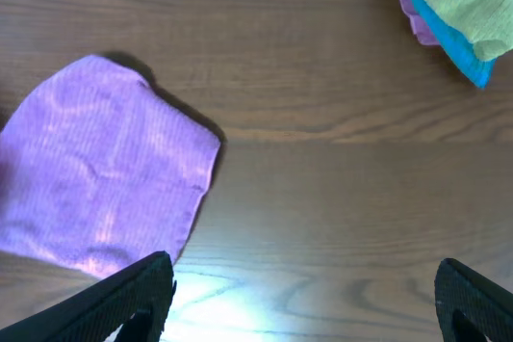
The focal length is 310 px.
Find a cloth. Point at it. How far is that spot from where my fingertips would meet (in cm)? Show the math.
Where the fingertips would meet: at (302, 281), depth: about 9.5 cm
Cloth: at (106, 155), depth: about 42.1 cm
Forward = object depth - fingertip depth = 42.1 - 9.5 = 32.6 cm
Right of the fingertips: about -26.7 cm
Down from the fingertips: about -5.0 cm
Total distance = sqrt(forward^2 + right^2 + down^2) = sqrt(32.6^2 + (-26.7)^2 + (-5.0)^2) = 42.4 cm
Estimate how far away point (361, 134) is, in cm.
42.3
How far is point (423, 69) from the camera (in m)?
0.431
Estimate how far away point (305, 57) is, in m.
0.434
